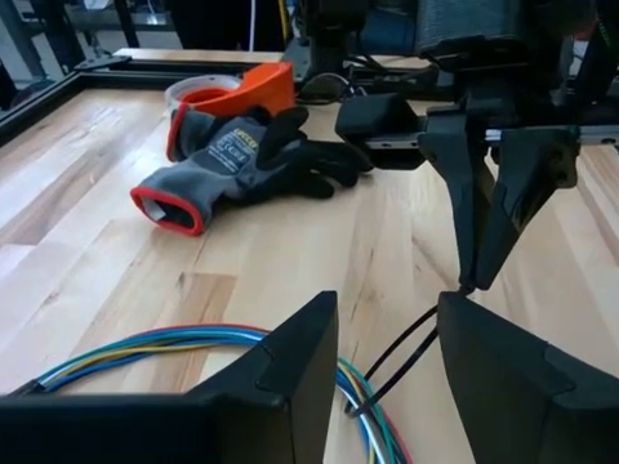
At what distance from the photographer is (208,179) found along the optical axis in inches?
15.16

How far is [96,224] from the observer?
408mm

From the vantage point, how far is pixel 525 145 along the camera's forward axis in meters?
0.20

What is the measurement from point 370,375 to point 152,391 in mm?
142

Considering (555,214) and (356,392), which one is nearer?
(356,392)

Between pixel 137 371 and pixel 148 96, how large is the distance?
46.5 cm

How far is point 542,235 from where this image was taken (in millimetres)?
357

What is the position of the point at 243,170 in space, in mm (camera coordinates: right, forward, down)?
(-64, 419, -60)

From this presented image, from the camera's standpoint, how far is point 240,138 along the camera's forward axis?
0.43 metres

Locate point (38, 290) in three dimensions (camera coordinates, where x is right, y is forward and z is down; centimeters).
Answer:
(-21.3, 35.0, 4.7)

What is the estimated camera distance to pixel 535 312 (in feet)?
0.97

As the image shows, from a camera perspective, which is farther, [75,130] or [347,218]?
[75,130]

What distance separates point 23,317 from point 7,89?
2.42 metres

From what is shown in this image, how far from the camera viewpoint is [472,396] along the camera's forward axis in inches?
3.15

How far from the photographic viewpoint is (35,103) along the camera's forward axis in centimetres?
58.6

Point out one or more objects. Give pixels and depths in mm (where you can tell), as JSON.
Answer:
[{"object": "cables", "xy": [168, 348]}, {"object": "red cuff", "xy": [199, 219], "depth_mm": 377}]

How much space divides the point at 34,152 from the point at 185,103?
21.5cm

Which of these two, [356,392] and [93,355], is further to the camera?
[93,355]
